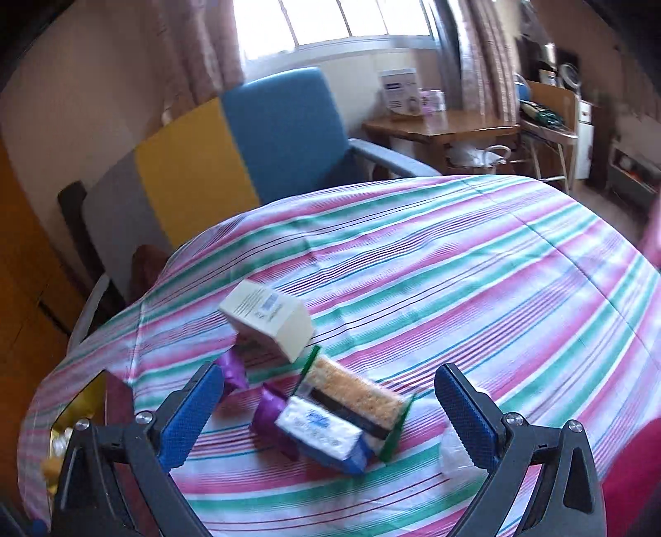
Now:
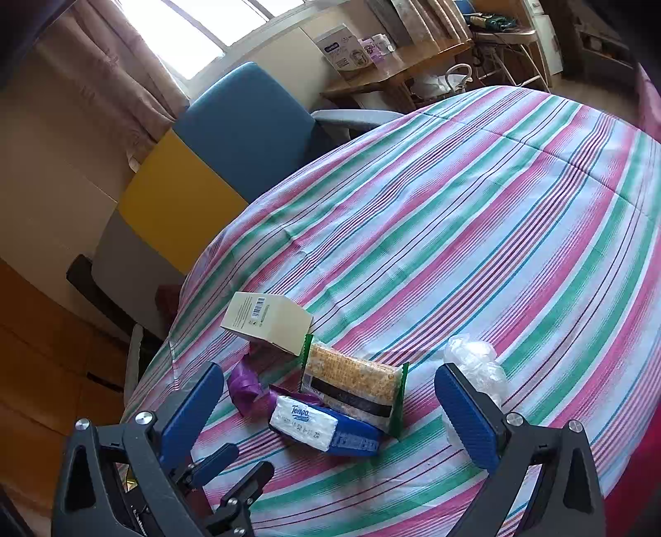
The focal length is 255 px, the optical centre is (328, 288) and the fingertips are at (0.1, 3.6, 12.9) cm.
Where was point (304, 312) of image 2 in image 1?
[309, 323]
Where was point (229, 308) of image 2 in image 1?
[231, 293]
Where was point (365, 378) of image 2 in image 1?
[372, 399]
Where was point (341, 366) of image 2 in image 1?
[348, 383]
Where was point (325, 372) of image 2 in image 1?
[329, 385]
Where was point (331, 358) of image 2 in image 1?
[338, 373]
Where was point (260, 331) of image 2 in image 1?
[267, 326]
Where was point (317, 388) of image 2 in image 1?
[316, 398]
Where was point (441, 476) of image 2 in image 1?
[421, 503]
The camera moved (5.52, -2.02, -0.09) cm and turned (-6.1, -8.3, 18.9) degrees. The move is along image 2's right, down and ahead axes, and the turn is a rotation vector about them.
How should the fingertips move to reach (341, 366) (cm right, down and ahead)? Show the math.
Match in image 1: (348, 383)
Lens distortion: small
With the camera's turn undone = (348, 383) rotated by (6.1, 8.3, -18.9) degrees = (410, 338)
Disparity in x = 410 - 341 = 69 px
Pixels from centre = 410 - 328 = 82 px
Depth = (focal length × move right - pixels from centre × move ahead) / disparity = (255 × 5.52 - 82 × (-0.09)) / 69 = (1407.6 - (-7.38)) / 69 = 1414.98 / 69 = 20.5 cm
Right of the camera ≈ 1.0 cm
Down from the camera ≈ 6.5 cm
From the fingertips = (right, down, depth) - fingertips = (1.0, 6.5, 20.5) - (0.1, 3.6, 12.9) = (0.9, 2.9, 7.6) cm
Between the fingers? no
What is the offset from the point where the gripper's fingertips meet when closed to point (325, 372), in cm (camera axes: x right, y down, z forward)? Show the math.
Match in image 1: (329, 385)
Lens distortion: small
With the camera's turn undone = (329, 385) rotated by (6.1, 8.3, -18.9) degrees = (392, 346)
Disparity in x = 392 - 325 = 67 px
Pixels from centre = 392 - 328 = 64 px
Depth = (focal length × move right - pixels from centre × move ahead) / disparity = (255 × 5.52 - 64 × (-0.09)) / 67 = (1407.6 - (-5.76)) / 67 = 1413.36 / 67 = 21.1 cm
Right of the camera ≈ -0.3 cm
Down from the camera ≈ 7.3 cm
From the fingertips = (right, down, depth) - fingertips = (-0.3, 7.3, 21.1) - (0.1, 3.6, 12.9) = (-0.4, 3.7, 8.2) cm
Between the fingers? no
